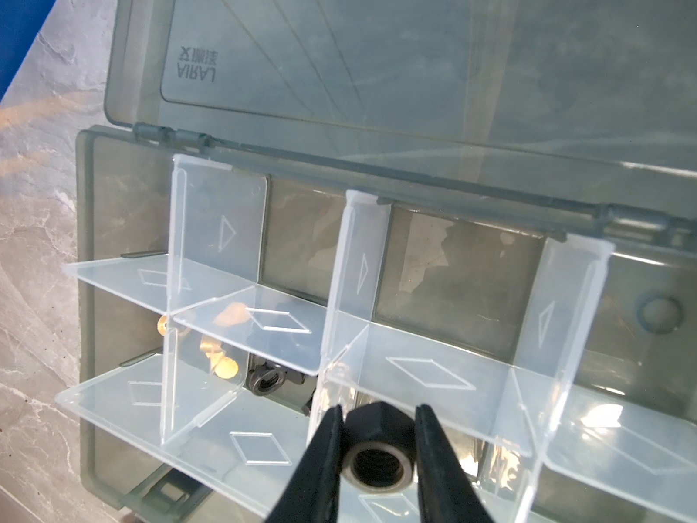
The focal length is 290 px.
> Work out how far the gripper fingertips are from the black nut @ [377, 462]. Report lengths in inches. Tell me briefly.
The black nut @ [377, 462] lies roughly 0.4 inches from the fingertips.
